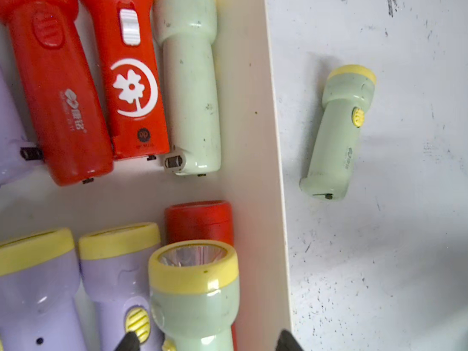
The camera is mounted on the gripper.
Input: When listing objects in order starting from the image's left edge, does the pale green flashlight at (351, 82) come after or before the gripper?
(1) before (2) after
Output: (2) after
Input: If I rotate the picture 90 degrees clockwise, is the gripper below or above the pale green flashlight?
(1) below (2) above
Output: (2) above
